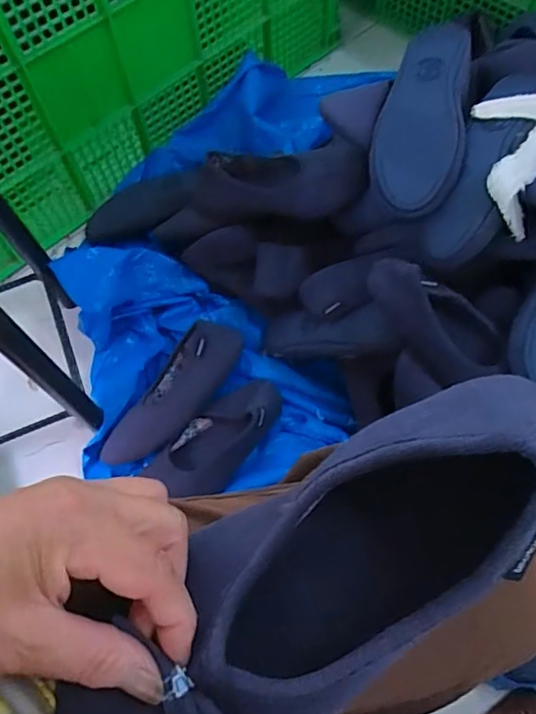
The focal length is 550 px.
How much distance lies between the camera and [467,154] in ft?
2.026

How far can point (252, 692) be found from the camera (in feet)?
0.715

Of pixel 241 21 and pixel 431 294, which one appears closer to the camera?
pixel 431 294

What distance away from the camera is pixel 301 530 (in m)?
0.252

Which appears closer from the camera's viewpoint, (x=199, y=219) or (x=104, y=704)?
(x=104, y=704)

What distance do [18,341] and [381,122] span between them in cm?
47.7

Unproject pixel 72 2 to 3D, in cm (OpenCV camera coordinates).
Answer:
(-26.1, -47.4, 73.1)

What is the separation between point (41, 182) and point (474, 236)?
67.5 centimetres

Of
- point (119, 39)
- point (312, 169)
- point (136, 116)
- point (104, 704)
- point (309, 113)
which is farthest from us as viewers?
point (309, 113)

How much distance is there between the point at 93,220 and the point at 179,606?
874mm

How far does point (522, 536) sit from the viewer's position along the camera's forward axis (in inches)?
7.46

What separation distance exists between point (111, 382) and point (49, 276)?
0.183 meters

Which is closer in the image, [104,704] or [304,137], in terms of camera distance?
[104,704]

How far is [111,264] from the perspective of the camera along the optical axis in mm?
817

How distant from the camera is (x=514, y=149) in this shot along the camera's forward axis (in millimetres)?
588

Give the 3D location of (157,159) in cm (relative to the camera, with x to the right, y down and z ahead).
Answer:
(-19.6, -34.8, 96.6)

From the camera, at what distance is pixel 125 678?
0.222 m

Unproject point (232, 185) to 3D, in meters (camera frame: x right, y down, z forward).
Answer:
(-0.051, -0.248, 0.793)

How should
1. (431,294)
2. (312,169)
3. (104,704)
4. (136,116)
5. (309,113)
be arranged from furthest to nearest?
(309,113), (136,116), (312,169), (431,294), (104,704)

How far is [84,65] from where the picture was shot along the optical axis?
2.622ft

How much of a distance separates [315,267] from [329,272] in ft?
0.086

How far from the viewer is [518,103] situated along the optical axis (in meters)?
0.611

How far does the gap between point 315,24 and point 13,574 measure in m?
1.163
